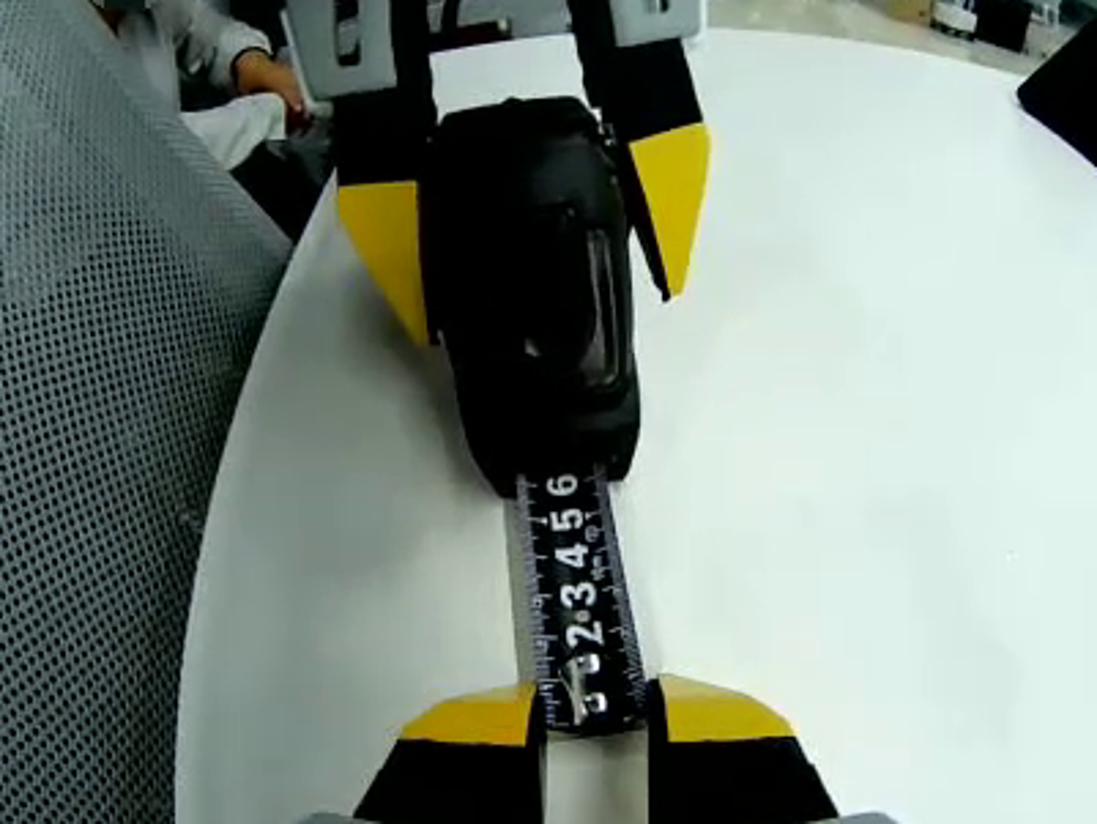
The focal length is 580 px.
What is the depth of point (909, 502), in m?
0.149
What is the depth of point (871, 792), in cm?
10.3
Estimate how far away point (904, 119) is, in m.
0.311
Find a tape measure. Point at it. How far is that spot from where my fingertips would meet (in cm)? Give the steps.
Where the fingertips would meet: at (596, 677), depth ≈ 12.5 cm
Tape measure: at (592, 683), depth ≈ 11.7 cm
Ahead = object depth - fingertip depth = 11.7 - 12.5 = -0.8 cm
Right of the fingertips ≈ -0.1 cm
Down from the fingertips ≈ -0.3 cm
Straight-line distance = sqrt(ahead^2 + right^2 + down^2) = sqrt((-0.8)^2 + (-0.1)^2 + (-0.3)^2) = 0.9 cm
